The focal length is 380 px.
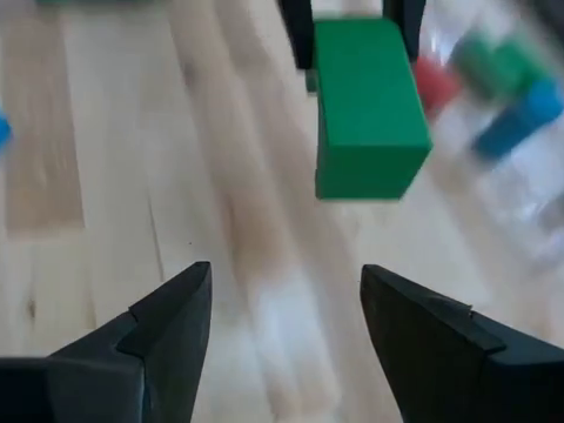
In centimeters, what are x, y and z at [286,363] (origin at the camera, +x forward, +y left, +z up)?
(22.7, -0.2, -9.1)

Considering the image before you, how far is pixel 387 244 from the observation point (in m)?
0.278

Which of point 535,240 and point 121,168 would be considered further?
point 535,240

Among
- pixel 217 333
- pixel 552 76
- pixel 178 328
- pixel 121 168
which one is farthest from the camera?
pixel 552 76

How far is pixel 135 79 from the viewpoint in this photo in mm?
294

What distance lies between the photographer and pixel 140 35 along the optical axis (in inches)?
12.41

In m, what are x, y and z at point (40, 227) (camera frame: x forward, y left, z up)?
(0.229, 0.153, -0.010)

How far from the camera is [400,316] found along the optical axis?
0.084m

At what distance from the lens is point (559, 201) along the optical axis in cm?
33.1

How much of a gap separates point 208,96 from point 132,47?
80mm

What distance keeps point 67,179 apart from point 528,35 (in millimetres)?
482

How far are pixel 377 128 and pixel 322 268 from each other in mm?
159

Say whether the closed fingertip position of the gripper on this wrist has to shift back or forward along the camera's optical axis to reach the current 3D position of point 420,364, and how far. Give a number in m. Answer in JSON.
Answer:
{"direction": "back", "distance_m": 0.033}

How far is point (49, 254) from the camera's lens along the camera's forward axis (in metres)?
0.224

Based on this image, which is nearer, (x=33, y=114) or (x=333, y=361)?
(x=333, y=361)

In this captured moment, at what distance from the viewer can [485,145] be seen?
33.6 centimetres

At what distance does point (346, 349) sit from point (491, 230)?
0.507ft

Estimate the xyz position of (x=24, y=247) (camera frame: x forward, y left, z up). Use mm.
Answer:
(222, 159, -22)

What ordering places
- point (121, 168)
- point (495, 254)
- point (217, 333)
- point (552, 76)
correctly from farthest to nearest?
point (552, 76)
point (495, 254)
point (121, 168)
point (217, 333)

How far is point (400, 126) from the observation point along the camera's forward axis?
0.113 meters

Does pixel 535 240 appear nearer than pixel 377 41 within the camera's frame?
No

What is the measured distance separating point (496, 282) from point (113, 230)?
0.270 meters

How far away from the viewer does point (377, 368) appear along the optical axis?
23.8 cm

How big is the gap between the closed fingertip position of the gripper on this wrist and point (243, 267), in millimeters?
142

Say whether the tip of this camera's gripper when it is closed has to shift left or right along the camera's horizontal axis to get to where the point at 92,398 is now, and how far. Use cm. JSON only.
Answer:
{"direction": "left", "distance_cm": 2.6}

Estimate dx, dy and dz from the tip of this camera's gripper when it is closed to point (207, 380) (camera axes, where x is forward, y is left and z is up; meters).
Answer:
(0.104, 0.046, -0.077)

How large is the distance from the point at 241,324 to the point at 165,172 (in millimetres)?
118
